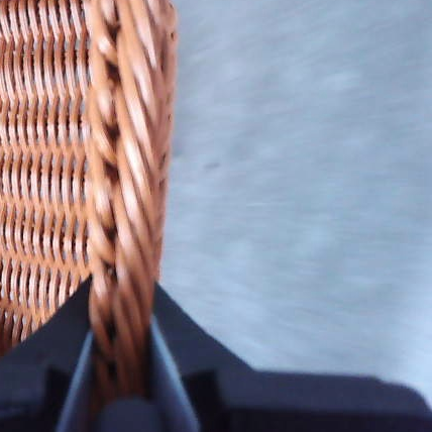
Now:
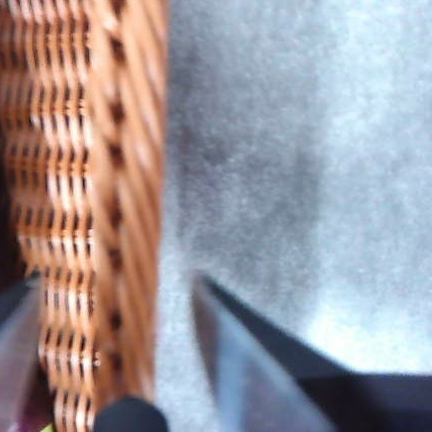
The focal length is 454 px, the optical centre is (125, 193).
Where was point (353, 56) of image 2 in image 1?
out of view
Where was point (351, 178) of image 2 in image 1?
out of view
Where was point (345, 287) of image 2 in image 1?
out of view
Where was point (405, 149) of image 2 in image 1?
out of view
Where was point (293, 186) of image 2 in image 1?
out of view
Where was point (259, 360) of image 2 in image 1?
on the gripper
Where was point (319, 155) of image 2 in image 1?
out of view
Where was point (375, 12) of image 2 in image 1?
out of view
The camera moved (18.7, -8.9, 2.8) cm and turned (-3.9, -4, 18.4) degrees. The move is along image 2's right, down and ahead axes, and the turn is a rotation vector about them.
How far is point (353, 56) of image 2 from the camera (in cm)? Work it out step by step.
In image 1: out of view, so can't triangulate
Estimated depth ≈ 12.6 cm
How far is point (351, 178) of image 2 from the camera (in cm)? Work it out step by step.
In image 1: out of view, so can't triangulate
Estimated depth ≈ 13.0 cm
